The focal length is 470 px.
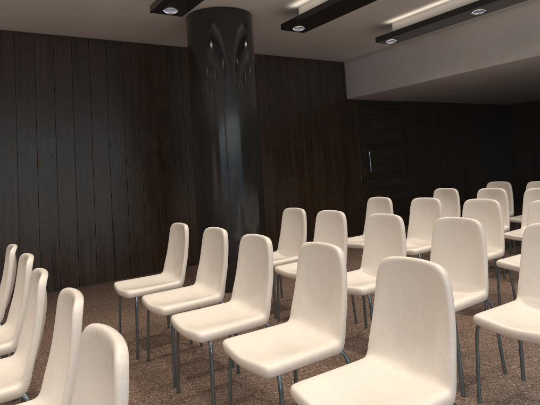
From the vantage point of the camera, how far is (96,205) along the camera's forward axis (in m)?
6.02

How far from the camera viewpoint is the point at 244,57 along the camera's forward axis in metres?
5.16

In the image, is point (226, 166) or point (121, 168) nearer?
point (226, 166)

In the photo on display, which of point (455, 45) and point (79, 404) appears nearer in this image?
point (79, 404)

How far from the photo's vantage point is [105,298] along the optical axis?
5.35 meters

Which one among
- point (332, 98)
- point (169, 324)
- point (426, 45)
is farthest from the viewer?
point (332, 98)

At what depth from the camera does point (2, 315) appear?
3.11 meters

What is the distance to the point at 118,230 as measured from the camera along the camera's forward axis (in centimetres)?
620

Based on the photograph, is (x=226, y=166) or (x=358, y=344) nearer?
(x=358, y=344)

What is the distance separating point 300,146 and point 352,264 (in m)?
2.45

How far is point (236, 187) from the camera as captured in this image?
16.9 ft

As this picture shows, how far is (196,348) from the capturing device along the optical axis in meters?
3.70

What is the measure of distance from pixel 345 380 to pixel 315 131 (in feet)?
20.8

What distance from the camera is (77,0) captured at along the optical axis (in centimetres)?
455

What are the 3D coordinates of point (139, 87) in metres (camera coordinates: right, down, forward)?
(-1.80, -1.57, 6.25)

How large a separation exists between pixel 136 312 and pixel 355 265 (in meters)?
3.26

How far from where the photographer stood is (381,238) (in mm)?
3687

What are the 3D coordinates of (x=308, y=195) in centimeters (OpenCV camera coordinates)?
(65, -12, 793)

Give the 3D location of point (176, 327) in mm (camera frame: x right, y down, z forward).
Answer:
(-532, 697, 2792)

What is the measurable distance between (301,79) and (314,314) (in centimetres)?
590

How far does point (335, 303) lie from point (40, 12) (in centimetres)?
449

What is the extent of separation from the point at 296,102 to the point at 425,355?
6.24 metres

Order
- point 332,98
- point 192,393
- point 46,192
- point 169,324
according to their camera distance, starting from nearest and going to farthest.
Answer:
point 192,393, point 169,324, point 46,192, point 332,98
